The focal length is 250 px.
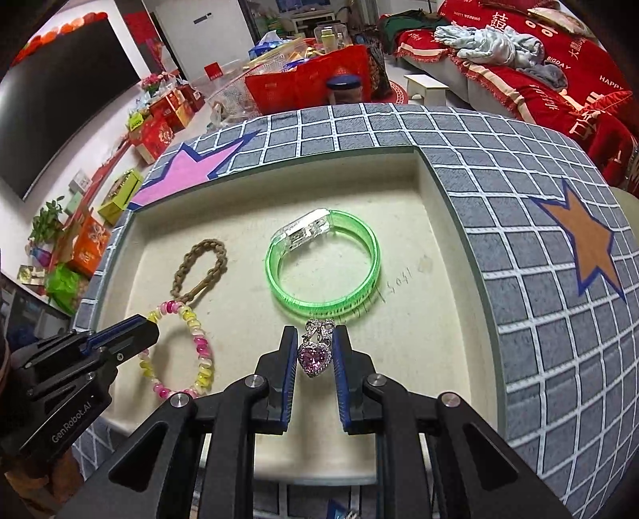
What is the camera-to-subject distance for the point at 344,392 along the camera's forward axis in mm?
73

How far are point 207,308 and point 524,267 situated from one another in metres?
0.242

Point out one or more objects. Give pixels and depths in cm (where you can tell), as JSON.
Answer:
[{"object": "pink heart pendant", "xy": [314, 357], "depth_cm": 11.5}, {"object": "green translucent bangle", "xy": [324, 272]}]

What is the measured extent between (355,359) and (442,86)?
168.2cm

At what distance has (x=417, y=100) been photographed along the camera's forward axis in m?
1.182

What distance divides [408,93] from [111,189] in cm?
220.8

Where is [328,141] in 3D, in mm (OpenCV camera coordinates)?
(18, -148, 250)

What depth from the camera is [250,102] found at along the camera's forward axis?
568mm

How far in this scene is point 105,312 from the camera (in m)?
0.167

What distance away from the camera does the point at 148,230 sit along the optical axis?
227 mm

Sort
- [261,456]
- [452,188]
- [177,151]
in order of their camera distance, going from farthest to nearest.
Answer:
[177,151], [452,188], [261,456]

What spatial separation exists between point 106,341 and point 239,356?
0.298 feet

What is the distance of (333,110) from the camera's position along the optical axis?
0.276 meters

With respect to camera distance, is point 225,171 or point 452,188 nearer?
point 452,188

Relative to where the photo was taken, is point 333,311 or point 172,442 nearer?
point 172,442

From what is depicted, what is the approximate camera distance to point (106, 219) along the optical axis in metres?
1.258

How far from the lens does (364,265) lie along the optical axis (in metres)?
0.161

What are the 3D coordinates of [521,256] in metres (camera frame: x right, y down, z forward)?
(0.162, -0.013, 0.139)
